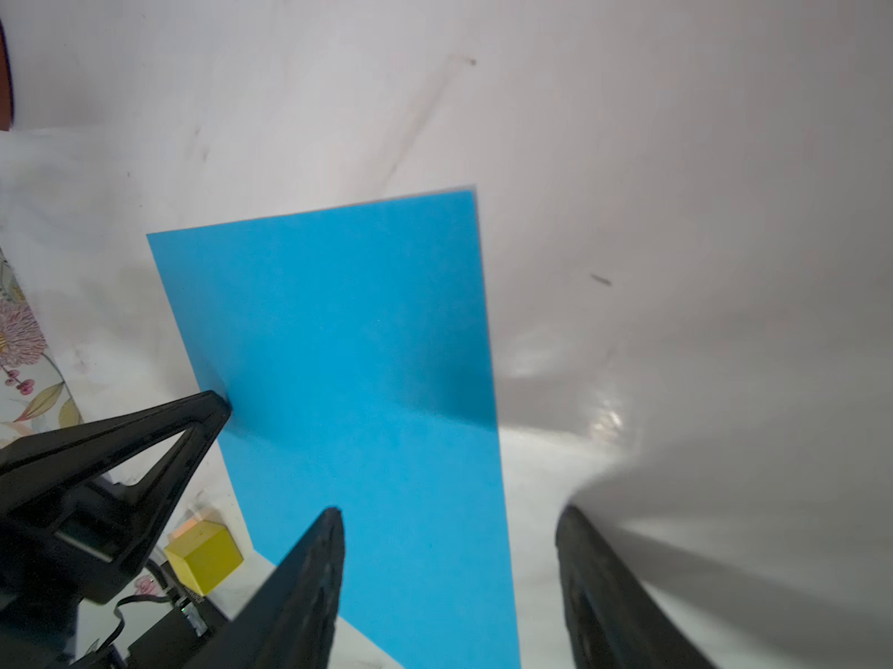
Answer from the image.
After spinning the image half a turn, is the small yellow block seen at column 203, row 551 on the right-hand side? Answer: yes
Turning the picture 90 degrees clockwise into portrait, which half would hold the small yellow block seen at column 203, row 551, the bottom or top? Answer: top
